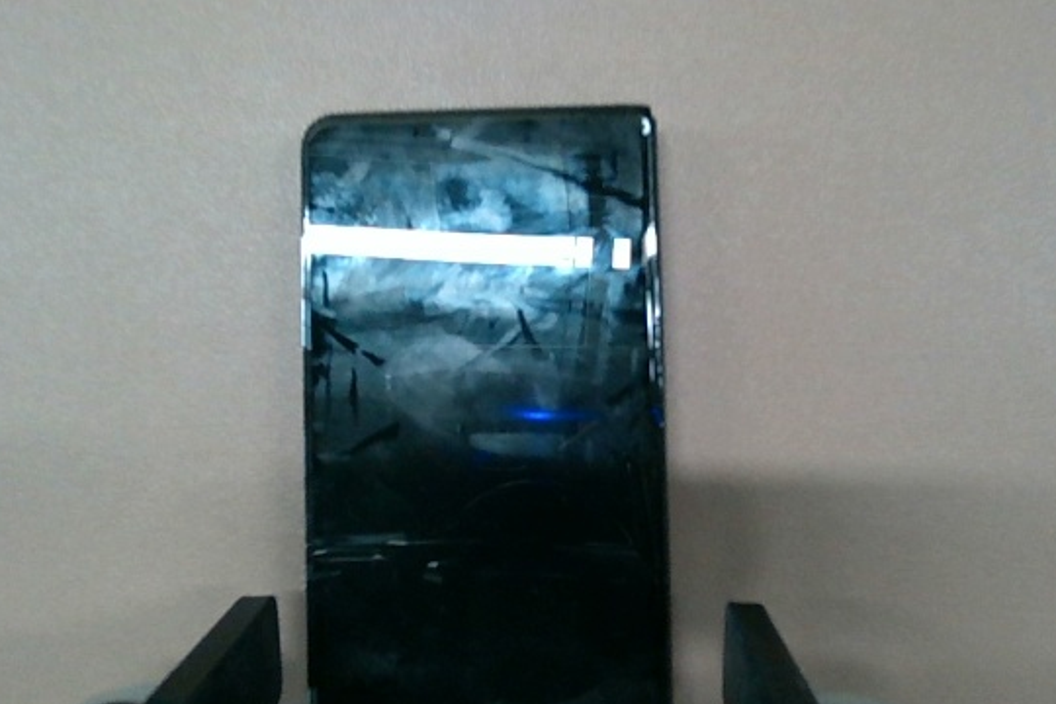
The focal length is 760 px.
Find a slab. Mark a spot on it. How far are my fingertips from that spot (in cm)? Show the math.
Where the fingertips would meet: pixel (508, 620), depth: about 16.4 cm
Slab: pixel (485, 460), depth: about 14.5 cm
Forward = object depth - fingertip depth = 14.5 - 16.4 = -1.9 cm
Right of the fingertips: about -0.3 cm
Down from the fingertips: about -3.8 cm
Distance = sqrt(forward^2 + right^2 + down^2) = sqrt((-1.9)^2 + (-0.3)^2 + (-3.8)^2) = 4.3 cm
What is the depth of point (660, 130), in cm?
16.3
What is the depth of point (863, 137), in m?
0.164
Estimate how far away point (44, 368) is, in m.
0.161
